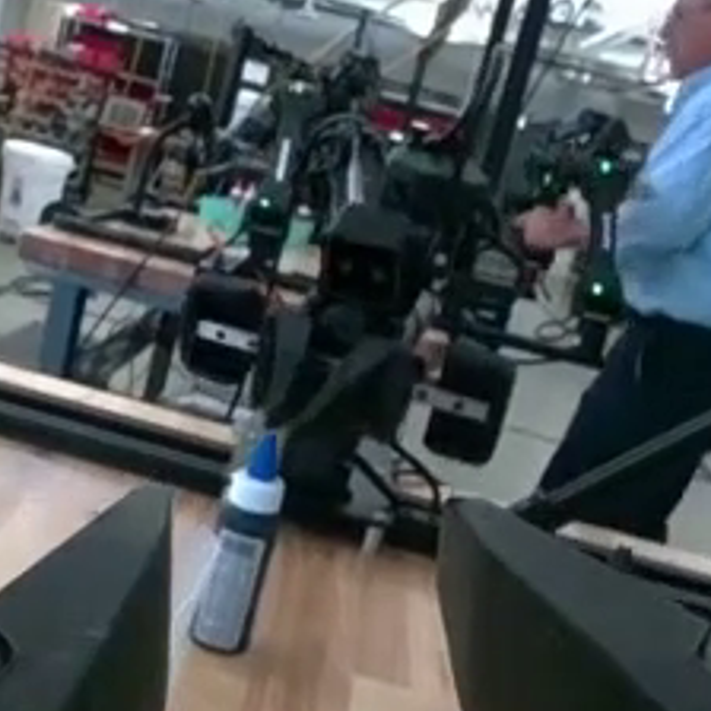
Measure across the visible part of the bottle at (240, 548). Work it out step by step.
Physical size ≈ 12.7 cm
Edge pixels: (216, 652), (268, 432)
Size in the image = √((268 - 216)² + (652 - 432)²) = 226 px
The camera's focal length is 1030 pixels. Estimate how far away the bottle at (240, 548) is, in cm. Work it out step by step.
Depth = focal length · physical size / size in the image = 1030 · 12.7 / 226 = 57.9 cm
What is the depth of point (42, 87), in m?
5.348
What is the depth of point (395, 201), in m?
0.639
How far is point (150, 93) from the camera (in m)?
5.241
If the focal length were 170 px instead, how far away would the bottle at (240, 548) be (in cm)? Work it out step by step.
Depth = focal length · physical size / size in the image = 170 · 12.7 / 226 = 9.6 cm
